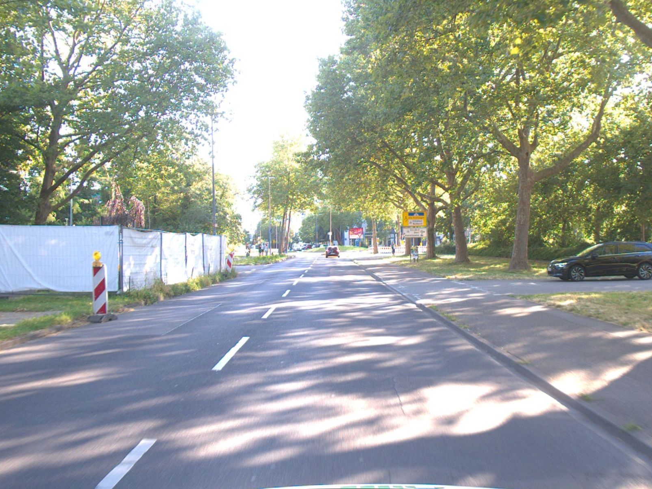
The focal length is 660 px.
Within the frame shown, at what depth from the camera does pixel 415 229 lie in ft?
168

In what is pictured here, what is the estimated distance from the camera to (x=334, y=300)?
2030 centimetres

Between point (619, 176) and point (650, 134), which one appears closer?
point (650, 134)

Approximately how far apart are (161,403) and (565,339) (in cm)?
704

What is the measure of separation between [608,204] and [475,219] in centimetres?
3508

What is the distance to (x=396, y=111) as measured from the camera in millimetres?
31541

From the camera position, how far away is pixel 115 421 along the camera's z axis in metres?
6.59

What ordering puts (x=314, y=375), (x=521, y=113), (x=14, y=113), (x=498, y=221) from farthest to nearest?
(x=498, y=221) → (x=521, y=113) → (x=14, y=113) → (x=314, y=375)

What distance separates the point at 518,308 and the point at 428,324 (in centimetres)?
350

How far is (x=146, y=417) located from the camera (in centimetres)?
672

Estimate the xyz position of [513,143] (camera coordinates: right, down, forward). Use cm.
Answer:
(1145, -587, 3972)

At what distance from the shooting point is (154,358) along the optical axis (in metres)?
10.4

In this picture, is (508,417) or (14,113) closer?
(508,417)

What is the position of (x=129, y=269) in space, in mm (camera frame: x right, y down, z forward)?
(-5613, 681, 19139)

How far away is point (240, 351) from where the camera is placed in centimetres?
1068

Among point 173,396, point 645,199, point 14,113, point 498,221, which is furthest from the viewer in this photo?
point 498,221

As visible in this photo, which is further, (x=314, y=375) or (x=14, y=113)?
(x=14, y=113)

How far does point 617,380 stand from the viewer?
25.4 ft

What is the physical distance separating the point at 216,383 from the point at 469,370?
336 cm

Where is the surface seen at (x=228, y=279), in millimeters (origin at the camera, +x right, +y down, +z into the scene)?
(-4782, 1630, 32593)

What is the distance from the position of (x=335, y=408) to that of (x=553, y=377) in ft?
9.63

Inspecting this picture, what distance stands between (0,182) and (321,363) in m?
26.6

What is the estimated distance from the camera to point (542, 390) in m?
7.72
